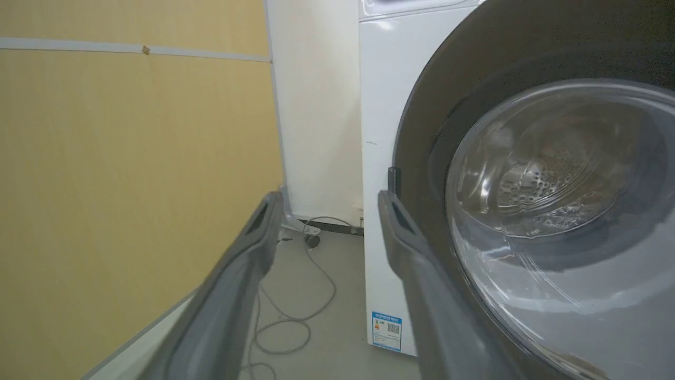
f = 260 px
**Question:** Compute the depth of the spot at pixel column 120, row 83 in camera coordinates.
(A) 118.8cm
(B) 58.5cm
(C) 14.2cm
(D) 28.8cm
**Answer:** B

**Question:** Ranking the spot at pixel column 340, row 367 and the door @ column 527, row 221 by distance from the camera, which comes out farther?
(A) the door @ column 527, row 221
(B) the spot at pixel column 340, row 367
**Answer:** B

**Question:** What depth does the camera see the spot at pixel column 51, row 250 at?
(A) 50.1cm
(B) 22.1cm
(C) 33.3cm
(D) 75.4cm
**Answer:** A

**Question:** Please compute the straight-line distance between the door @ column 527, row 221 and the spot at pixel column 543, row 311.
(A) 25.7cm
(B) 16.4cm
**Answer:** B

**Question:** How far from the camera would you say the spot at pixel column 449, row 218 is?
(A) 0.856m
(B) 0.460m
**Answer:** B

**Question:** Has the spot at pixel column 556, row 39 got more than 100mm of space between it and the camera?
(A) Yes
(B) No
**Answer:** A

